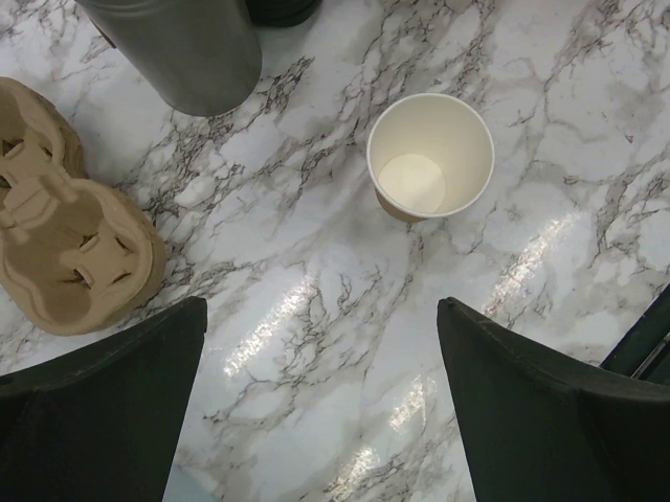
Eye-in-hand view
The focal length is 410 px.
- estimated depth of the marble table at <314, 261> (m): 0.365
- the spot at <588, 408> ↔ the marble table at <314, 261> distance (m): 0.310
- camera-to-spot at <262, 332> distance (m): 0.359
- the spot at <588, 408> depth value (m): 0.061
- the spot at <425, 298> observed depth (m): 0.360
